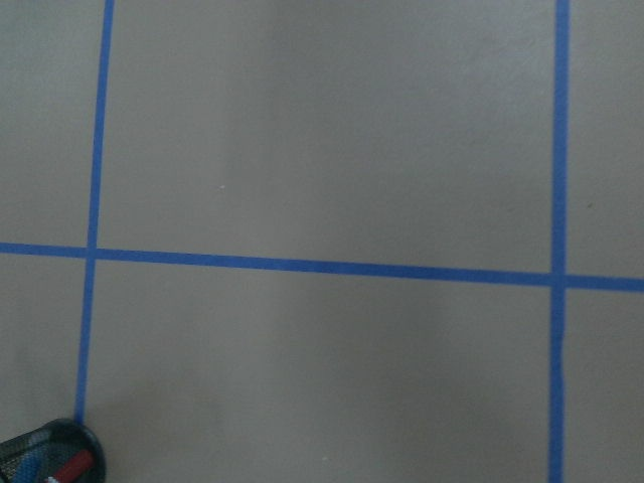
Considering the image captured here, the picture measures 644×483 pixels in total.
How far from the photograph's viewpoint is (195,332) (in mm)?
391

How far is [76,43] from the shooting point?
1.422ft

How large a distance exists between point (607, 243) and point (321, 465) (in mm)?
268

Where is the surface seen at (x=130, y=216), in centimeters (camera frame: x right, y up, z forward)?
(-17.0, 2.0, 41.0)

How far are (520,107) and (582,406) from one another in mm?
219

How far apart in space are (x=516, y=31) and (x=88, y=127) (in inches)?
14.67

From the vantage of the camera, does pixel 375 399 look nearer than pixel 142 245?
Yes

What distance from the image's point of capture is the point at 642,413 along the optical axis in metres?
0.316

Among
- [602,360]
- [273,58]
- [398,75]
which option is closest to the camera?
[602,360]

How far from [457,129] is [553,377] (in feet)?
0.637

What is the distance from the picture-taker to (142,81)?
0.415 metres

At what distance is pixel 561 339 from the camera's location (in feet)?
1.081

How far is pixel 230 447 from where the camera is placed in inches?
14.89

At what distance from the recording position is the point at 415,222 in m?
0.357

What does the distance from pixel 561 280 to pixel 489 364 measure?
0.080 m

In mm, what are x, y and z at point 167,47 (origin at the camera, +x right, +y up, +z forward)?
(-138, 171, 412)

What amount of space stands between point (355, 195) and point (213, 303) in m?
0.148

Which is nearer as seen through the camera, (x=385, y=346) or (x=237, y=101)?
(x=385, y=346)

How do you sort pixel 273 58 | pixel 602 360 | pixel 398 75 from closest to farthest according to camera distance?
pixel 602 360 → pixel 398 75 → pixel 273 58

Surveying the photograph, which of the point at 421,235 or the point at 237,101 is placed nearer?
the point at 421,235

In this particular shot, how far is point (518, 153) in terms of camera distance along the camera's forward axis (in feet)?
1.126

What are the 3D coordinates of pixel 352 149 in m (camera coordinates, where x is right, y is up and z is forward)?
(0.024, 0.072, 0.371)

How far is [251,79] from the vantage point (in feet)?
1.292
